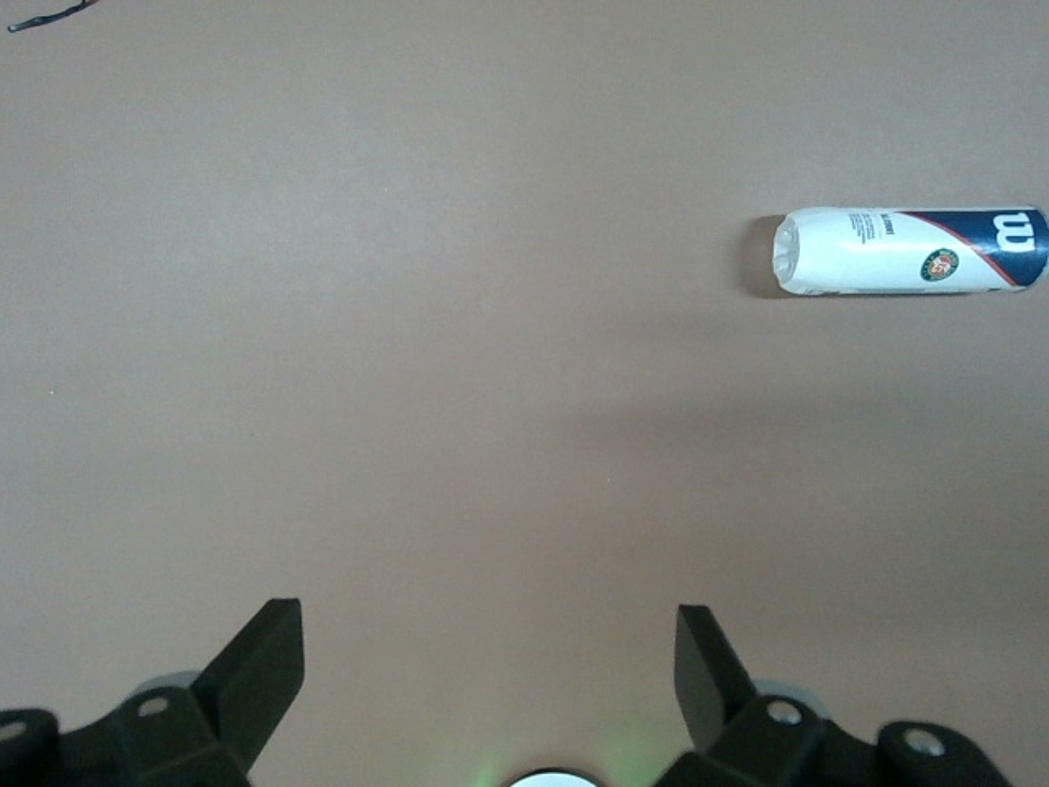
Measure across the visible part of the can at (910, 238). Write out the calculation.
Physical span ≈ 7.0 cm
Endpoints: (910, 209), (910, 292)
Apparent span = 292 - 209 = 83 px
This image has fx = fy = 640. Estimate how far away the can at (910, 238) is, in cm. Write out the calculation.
Distance from the camera = focal length * physical span / apparent span = 640 * 7.0 / 83 = 54.0 cm
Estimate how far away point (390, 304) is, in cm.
60.3
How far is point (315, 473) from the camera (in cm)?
63.8
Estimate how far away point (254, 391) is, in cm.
61.9
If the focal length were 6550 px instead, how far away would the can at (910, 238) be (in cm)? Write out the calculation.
Distance from the camera = focal length * physical span / apparent span = 6550 * 7.0 / 83 = 552.4 cm
